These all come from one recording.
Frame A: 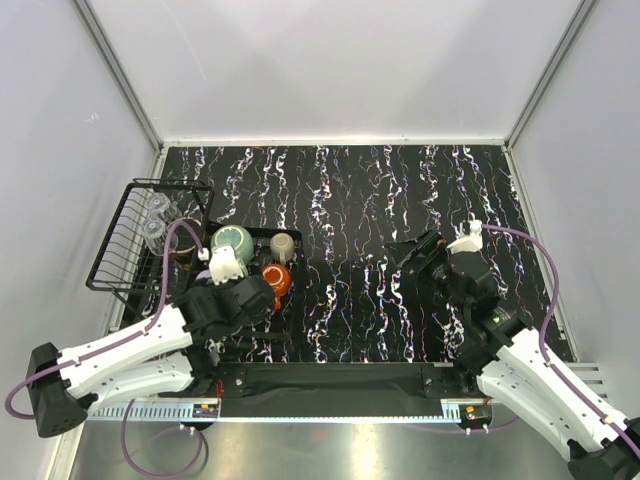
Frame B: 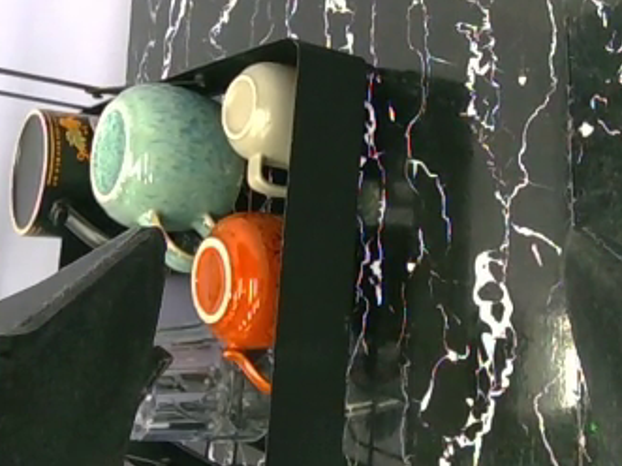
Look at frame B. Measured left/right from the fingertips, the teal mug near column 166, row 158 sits 133 mm to the left.
